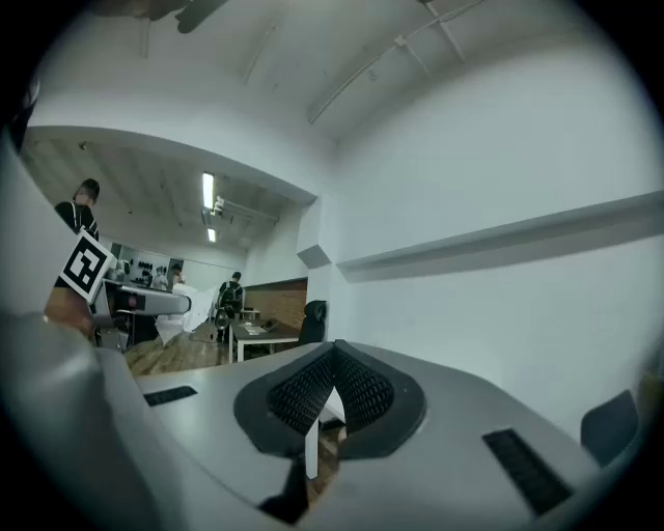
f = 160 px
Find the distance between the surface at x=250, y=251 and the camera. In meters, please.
Around 5.283 m.
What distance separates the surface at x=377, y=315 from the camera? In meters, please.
Around 1.087 m.
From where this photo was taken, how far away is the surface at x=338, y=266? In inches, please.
Around 52.9 in.
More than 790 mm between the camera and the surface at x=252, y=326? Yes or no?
Yes.
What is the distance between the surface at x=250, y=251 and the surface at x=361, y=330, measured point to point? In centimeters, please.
Around 532.1 cm.
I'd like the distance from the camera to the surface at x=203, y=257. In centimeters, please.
Around 475.5 cm.
